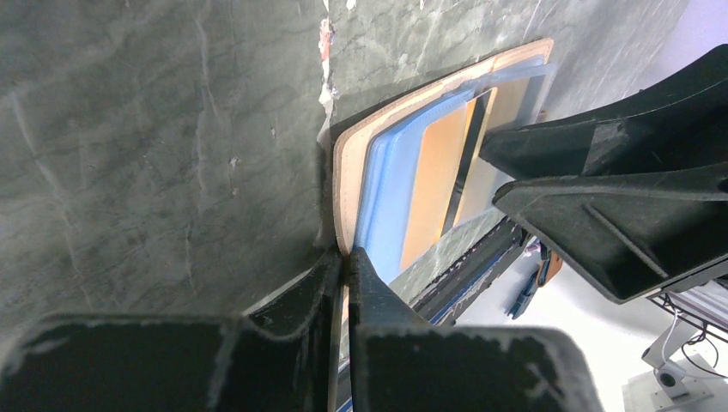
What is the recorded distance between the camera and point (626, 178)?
0.476 ft

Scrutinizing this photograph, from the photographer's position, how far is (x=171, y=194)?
8.8 centimetres

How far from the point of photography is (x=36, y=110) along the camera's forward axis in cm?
6.2

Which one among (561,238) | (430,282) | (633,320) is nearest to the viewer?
(561,238)

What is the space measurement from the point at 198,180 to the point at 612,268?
0.592ft

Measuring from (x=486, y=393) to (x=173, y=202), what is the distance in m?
0.083

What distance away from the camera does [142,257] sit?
0.091 m

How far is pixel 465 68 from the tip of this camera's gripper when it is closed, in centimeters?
8.9

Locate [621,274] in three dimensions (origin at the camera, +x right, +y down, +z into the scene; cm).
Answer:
(12.0, 3.1, 17.1)

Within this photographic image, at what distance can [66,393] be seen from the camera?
0.030 m

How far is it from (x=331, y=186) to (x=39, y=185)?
0.262ft

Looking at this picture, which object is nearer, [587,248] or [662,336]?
[587,248]

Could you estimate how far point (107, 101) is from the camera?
0.227ft

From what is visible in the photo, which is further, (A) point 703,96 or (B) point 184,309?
(A) point 703,96

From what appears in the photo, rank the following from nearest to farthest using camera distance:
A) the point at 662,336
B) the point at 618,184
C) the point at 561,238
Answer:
1. the point at 618,184
2. the point at 561,238
3. the point at 662,336

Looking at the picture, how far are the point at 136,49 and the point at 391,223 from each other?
0.368 ft

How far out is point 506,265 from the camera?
438 mm

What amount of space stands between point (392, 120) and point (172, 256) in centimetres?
8.1

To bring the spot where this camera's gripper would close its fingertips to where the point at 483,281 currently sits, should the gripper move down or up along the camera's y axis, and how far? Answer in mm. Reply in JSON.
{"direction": "down", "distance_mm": 56}

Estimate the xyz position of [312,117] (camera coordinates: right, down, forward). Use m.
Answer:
(-0.015, -0.027, 0.108)

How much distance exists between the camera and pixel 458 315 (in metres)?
0.379

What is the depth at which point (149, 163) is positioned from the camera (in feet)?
0.264

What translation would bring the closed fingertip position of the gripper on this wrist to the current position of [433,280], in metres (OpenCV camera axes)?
(0.058, 0.036, 0.125)

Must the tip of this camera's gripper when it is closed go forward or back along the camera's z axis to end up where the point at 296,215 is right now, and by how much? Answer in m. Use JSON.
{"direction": "back", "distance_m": 0.024}

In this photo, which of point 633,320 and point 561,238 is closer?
point 561,238

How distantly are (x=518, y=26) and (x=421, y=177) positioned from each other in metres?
0.085

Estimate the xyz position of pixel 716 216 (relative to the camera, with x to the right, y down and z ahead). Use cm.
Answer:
(14.2, 0.3, 14.7)
